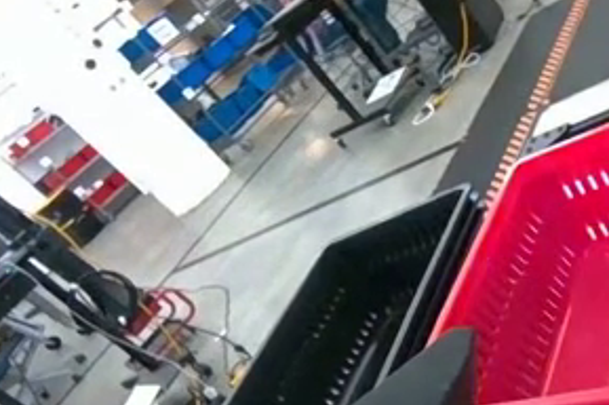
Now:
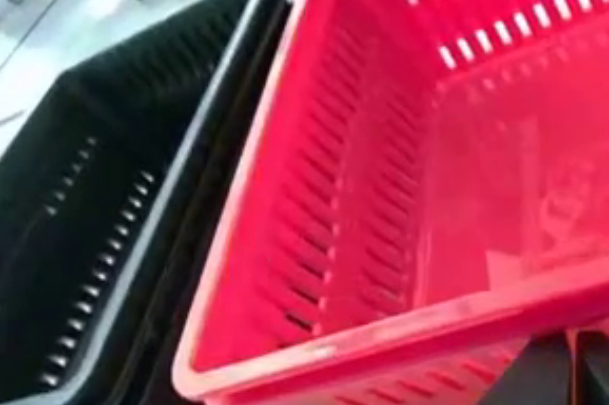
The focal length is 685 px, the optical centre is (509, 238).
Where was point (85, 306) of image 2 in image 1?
[329, 402]
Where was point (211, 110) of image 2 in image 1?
[430, 278]
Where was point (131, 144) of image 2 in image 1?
[365, 293]
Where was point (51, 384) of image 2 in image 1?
out of view
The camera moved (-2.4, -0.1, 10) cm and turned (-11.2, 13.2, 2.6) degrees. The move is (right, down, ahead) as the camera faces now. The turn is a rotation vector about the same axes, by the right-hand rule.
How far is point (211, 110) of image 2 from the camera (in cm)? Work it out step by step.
Same point in image 1: (430, 278)
Lens distortion: small
Corrected for the turn = (430, 278) rotated by (11.2, -13.2, -2.6) degrees = (260, 149)
Parallax in x = 260 - 211 = 49 px
Pixels from centre = 260 - 509 = -249 px
Depth = (focal length * move right - pixels from centre * move ahead) / parallax = (685 * (-2.4) - (-249) * 10) / 49 = (-1644 - (-2490)) / 49 = 846 / 49 = 17.3 cm
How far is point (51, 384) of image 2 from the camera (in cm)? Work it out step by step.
Same point in image 1: out of view, so can't triangulate
Depth by eye ~ 22.3 cm
